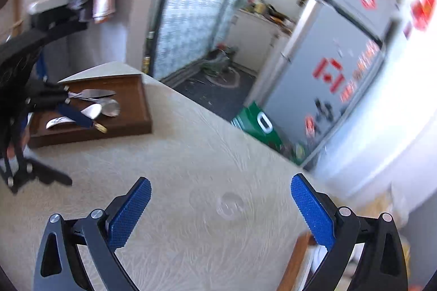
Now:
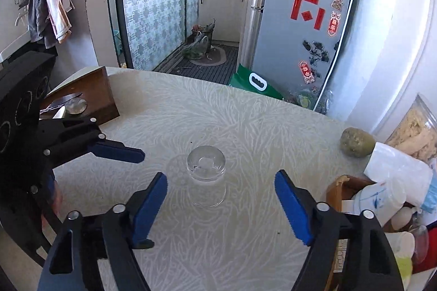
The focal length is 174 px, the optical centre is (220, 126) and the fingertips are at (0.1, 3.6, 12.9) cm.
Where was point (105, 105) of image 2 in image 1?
[141, 120]
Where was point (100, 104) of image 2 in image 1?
[135, 116]
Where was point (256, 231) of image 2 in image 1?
[244, 254]
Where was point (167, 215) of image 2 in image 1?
[185, 230]
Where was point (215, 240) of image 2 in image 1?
[216, 254]
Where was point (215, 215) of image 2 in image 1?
[220, 237]
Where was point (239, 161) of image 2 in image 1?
[243, 202]
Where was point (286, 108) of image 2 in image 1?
[286, 165]
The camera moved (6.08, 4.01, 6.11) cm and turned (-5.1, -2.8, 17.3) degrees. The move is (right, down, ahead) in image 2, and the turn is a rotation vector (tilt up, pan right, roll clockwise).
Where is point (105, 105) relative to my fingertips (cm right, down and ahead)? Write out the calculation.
Match in image 1: (141, 120)
Lens distortion: too large to triangulate
Depth ≈ 23.4 cm
Right of the camera ≈ -18.5 cm
Down from the camera ≈ -3.4 cm
Offset = (right, down, depth) - fingertips = (-18.5, -3.4, 23.4) - (0.1, 3.6, 12.9) = (-18.6, -7.0, 10.5) cm
Would the fingertips close on that exact spot? no
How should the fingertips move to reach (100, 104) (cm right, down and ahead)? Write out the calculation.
Match in image 1: (135, 116)
Lens distortion: too large to triangulate
Depth ≈ 26.2 cm
Right of the camera ≈ -22.0 cm
Down from the camera ≈ -4.1 cm
Offset = (right, down, depth) - fingertips = (-22.0, -4.1, 26.2) - (0.1, 3.6, 12.9) = (-22.1, -7.7, 13.3) cm
Would the fingertips close on that exact spot? no
